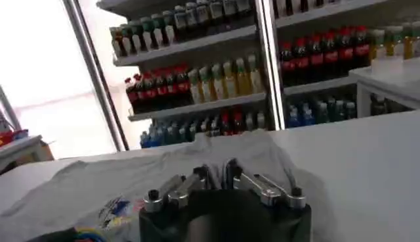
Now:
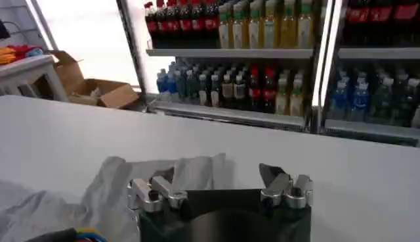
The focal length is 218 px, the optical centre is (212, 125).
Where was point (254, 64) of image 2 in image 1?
[224, 112]
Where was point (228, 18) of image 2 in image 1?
[196, 80]
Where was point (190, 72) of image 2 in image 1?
[170, 128]
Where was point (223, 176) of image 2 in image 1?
[237, 158]
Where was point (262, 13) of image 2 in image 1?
[222, 73]
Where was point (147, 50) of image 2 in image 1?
[129, 117]
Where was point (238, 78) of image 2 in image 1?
[213, 125]
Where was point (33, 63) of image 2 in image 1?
[25, 143]
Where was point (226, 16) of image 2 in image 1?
[194, 79]
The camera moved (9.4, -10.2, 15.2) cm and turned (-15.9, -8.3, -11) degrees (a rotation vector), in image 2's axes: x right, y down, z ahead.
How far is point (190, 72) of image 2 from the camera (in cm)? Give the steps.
Same point in image 1: (170, 128)
Lens distortion: small
Without the rotation = (170, 128) rotated by (15.9, 8.3, 11) degrees = (207, 62)
Shift in x = 207 - 190 = 17 px
Pixels from centre = 207 - 212 = -5 px
Depth = (focal length * move right - pixels from centre * move ahead) / shift = (218 * 9.4 - (-5) * 15.2) / 17 = (2049.2 - (-76)) / 17 = 2125.2 / 17 = 125.0 cm
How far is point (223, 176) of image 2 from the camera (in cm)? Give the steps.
Same point in image 1: (237, 158)
Lens distortion: small
Without the rotation = (237, 158) rotated by (15.9, 8.3, 11) degrees = (268, 105)
Shift in y = 105 - 176 = -71 px
Pixels from centre = 105 - 125 = -20 px
Depth = (focal length * move down - pixels from centre * move ahead) / shift = (218 * (-10.2) - (-20) * 15.2) / (-71) = (-2223.6 - (-304)) / (-71) = -1919.6 / (-71) = 27.0 cm
